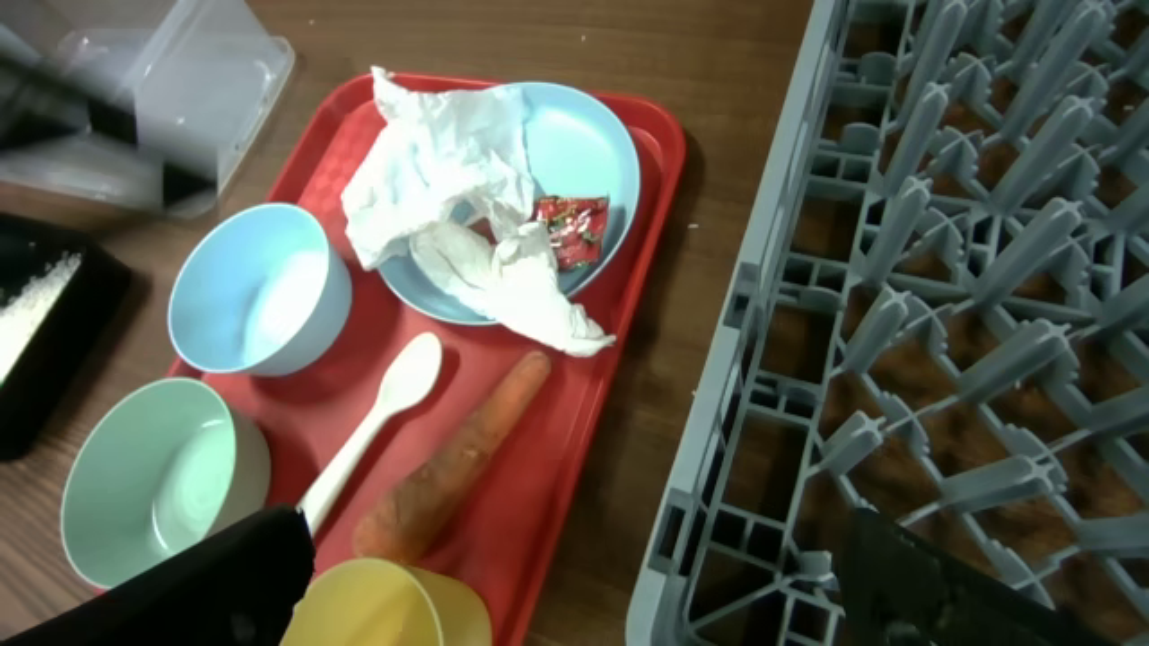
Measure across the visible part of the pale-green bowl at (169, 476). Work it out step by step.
Real span: about 12.3 cm
Opposite edges: (61, 523), (249, 421)
Span in the image = sqrt((249 - 61)^2 + (523 - 421)^2) = 214 px
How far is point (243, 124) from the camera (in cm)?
48.6
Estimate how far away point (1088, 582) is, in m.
0.250
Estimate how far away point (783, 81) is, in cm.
38.5
